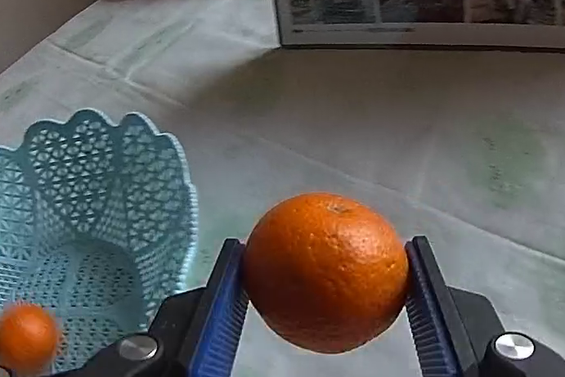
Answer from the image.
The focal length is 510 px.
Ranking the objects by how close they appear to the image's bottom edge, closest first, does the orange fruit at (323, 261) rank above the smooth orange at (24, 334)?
No.
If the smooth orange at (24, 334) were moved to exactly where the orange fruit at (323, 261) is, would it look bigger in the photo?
Yes.
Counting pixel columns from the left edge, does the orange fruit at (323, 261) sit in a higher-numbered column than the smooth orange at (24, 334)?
Yes.
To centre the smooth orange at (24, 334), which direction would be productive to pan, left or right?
Left.
